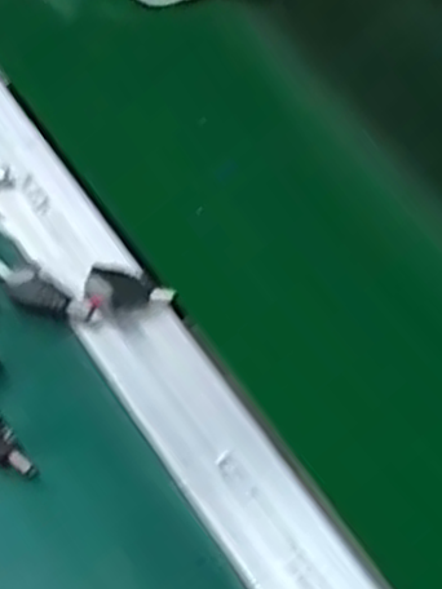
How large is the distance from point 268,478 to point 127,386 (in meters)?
0.072

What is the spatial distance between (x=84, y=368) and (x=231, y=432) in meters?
0.070

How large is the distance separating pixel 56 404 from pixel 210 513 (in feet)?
0.272

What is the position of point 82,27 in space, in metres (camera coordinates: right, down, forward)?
(-0.084, -0.160, 0.566)

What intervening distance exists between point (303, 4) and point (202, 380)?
265mm

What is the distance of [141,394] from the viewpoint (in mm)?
408

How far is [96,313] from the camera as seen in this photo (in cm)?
41.8

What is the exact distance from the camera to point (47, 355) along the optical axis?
16.29 inches

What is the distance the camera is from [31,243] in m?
0.434

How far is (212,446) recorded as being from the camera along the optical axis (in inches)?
15.56

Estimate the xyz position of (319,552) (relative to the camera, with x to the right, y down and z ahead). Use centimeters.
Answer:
(4.0, 10.5, 38.3)

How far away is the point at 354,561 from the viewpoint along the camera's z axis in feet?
1.269

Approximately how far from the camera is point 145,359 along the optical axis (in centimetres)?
41.6

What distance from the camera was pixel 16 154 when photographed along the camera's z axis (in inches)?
19.03

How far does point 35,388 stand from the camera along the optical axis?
16.10 inches

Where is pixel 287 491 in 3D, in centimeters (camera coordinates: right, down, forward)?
(2.8, 8.3, 39.6)

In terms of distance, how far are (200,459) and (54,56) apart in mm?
297
